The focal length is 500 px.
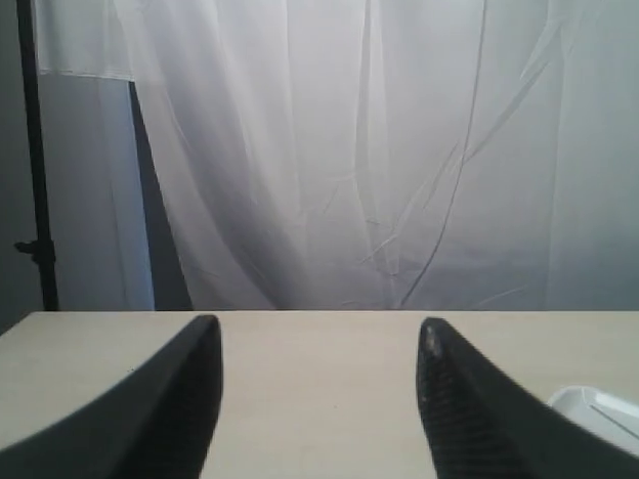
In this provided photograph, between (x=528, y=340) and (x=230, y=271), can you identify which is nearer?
(x=528, y=340)

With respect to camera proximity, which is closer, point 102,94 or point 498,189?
point 498,189

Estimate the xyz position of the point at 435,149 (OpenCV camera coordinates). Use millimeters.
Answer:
(179, -138, 771)

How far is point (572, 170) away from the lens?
762 millimetres

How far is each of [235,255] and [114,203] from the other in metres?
0.281

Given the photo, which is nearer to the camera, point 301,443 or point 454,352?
point 454,352

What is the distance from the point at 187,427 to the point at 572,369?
0.567 meters

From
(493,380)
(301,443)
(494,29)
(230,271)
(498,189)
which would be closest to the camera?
(493,380)

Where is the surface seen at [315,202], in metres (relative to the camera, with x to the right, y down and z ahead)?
(-0.006, -0.060, 0.805)

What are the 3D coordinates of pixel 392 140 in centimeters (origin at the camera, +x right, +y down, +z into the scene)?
(11.3, -15.2, 77.0)

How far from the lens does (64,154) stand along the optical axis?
2.999 ft

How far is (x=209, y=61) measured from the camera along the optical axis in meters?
0.754

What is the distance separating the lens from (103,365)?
56.8 centimetres

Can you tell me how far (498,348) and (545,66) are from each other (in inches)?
16.43

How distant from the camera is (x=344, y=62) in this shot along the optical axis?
0.743 metres

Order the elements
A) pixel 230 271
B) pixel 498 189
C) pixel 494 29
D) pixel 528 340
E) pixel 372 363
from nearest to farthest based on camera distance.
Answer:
pixel 372 363 → pixel 528 340 → pixel 494 29 → pixel 498 189 → pixel 230 271

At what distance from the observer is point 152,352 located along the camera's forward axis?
1.944ft

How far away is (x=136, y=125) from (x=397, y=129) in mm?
462

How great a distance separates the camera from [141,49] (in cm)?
78.8

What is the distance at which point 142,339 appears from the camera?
2.040 ft

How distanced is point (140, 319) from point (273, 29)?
0.455m

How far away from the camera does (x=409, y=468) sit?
423 millimetres

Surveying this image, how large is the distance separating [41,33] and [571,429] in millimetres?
962
